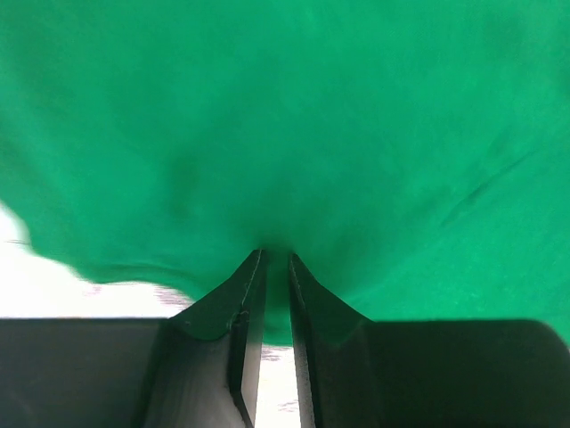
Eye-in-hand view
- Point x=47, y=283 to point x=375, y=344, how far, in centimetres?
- about 17.6 centimetres
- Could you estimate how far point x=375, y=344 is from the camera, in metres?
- about 0.032 metres
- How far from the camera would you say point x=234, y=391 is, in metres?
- about 0.063 metres
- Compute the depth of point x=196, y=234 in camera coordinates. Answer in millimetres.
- about 145 millimetres
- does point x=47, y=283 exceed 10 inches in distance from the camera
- no
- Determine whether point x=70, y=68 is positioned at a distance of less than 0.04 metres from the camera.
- no
